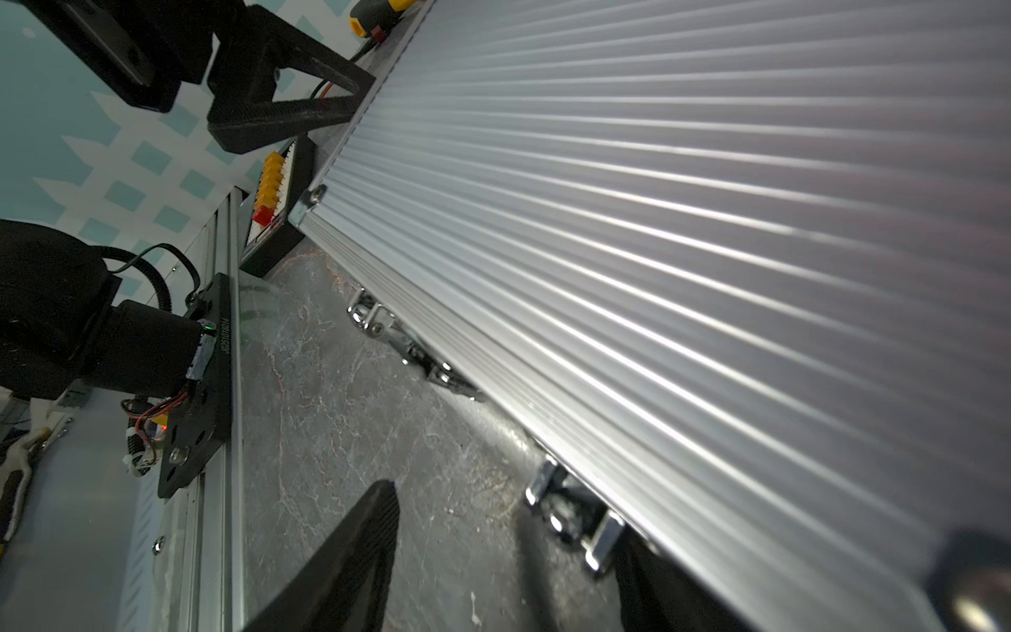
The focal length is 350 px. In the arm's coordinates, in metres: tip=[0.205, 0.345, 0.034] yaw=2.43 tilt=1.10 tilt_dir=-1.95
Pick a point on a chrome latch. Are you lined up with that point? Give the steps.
Chrome latch: at (574, 520)
Spot straight below the gripper: (537, 512)
Offset right in the image ≈ 0.012 m
Offset up in the image ≈ -0.002 m
Image right, in the arm's axes = (cos(yaw), sin(yaw)) = (cos(2.43), sin(2.43)) = (-0.757, 0.653)
Image up, in the arm's axes = (-sin(yaw), cos(yaw)) = (-0.653, -0.757)
Move = offset right · image right + offset up · image up = 0.012 · (-0.757, 0.653) + (-0.002) · (-0.653, -0.757) = (-0.008, 0.009) m
Goal = tip + move = (0.205, 0.345) + (-0.008, 0.009) = (0.197, 0.354) m
Length of the move = √((-0.008)² + 0.009²) = 0.012 m
Lined up (within 0.02 m)? 0.012 < 0.02, so yes
